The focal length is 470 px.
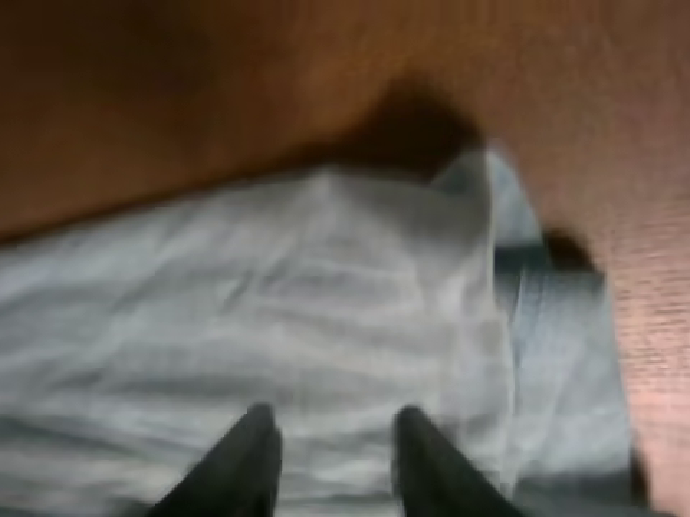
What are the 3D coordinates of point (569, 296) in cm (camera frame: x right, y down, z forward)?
(6.8, 1.1, 14.2)

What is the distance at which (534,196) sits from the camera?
134mm

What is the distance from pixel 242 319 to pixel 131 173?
2.36 inches

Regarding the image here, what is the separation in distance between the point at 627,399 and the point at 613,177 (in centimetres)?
7.6

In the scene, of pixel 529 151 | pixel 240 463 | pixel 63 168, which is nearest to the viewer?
pixel 240 463

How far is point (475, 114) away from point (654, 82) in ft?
0.146

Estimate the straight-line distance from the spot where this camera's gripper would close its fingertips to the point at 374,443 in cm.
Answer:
8.4

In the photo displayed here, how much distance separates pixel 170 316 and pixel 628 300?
0.150m

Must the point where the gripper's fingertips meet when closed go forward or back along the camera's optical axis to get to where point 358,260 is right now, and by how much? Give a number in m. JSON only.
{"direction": "forward", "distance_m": 0.050}

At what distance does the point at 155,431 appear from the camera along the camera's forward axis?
7.27 inches

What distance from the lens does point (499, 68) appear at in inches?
4.84

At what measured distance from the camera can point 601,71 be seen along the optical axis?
120mm

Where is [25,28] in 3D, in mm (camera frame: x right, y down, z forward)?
(-95, -69, 136)

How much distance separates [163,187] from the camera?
14.9 cm

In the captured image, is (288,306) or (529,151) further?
(288,306)

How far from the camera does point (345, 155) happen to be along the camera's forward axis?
13.7 centimetres

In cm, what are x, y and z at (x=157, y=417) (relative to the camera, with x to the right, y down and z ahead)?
(-7.4, 6.3, 18.2)

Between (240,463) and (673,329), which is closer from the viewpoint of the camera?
(240,463)

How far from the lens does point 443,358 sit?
0.153 m

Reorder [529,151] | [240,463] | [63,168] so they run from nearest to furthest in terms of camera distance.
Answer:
[240,463] → [529,151] → [63,168]

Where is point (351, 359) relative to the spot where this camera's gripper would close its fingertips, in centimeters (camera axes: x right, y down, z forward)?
(0.4, 0.0, 6.4)

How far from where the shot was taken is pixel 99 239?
157 millimetres

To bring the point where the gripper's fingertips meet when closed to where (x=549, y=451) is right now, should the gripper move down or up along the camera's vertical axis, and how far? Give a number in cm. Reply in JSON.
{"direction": "down", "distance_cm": 3.1}

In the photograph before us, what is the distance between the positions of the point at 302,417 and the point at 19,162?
131 mm

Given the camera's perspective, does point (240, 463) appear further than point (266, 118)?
No

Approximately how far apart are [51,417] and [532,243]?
198 mm

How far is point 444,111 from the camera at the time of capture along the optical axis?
129mm
